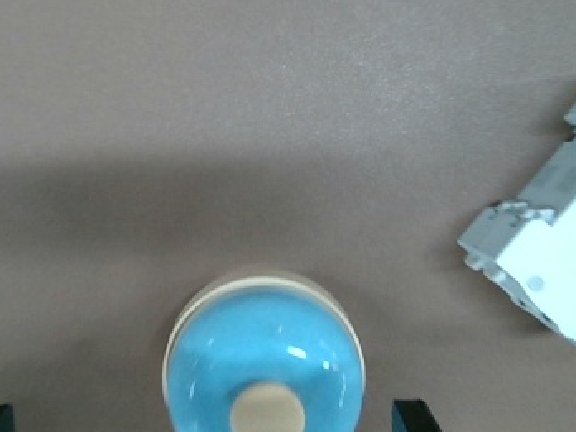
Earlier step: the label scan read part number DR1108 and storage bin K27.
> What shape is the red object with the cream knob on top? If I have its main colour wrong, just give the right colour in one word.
Blue
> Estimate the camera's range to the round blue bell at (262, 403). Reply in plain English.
It's roughly 7 inches from the lens.
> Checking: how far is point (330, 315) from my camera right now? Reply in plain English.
Maybe 8 inches.
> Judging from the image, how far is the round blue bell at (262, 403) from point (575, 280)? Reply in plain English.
Approximately 4 inches.
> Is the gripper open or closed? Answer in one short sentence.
The gripper is open.
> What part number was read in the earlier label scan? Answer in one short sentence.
The part number was DR1108.
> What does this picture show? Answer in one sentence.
A shiny blue dome with a cream rim and knob sits on a plain grey-brown surface, with part of a white and grey device at the right and dark gripper tips at the bottom edge.
